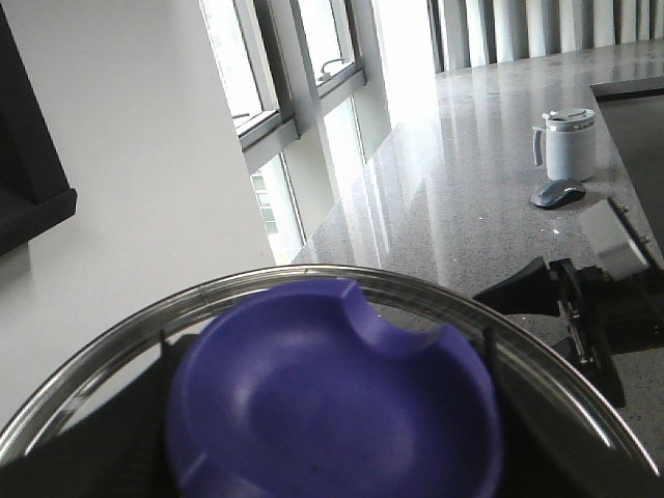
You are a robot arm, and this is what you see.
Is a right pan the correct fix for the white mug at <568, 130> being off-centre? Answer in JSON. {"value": "yes"}
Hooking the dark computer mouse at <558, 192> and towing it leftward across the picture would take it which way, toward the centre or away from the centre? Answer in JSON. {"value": "toward the centre"}
